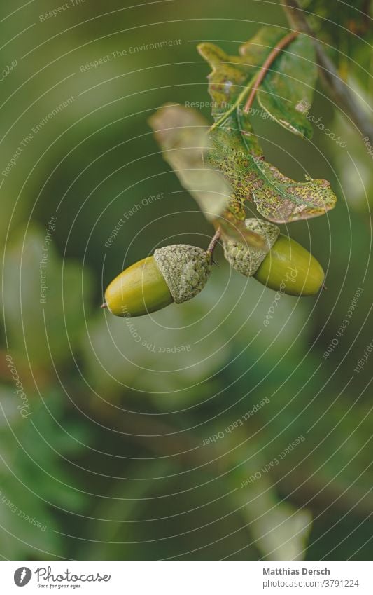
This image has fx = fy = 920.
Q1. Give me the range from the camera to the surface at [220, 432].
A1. 30.6 cm

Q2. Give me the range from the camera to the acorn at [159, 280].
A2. 23.0 cm

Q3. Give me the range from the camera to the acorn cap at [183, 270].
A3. 22.9 cm

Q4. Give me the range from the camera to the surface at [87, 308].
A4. 29.1 cm

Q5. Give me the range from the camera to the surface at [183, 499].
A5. 31.1 cm

